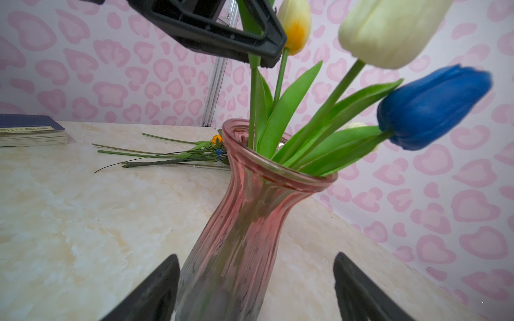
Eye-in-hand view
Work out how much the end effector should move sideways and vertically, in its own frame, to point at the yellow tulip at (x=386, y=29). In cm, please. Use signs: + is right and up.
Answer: [+4.9, +9.8]
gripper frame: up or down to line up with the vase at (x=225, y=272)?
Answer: down
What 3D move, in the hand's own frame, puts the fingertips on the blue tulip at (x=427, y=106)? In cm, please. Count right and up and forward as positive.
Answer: [+8.4, +7.1, +2.6]
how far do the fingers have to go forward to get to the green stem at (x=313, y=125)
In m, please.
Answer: 0.051
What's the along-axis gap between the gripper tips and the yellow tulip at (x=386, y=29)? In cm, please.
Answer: 1.7
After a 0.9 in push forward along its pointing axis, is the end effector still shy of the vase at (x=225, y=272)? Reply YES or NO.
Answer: YES.
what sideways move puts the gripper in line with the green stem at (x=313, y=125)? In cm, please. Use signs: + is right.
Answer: +3.9
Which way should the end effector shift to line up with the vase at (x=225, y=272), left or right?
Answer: left
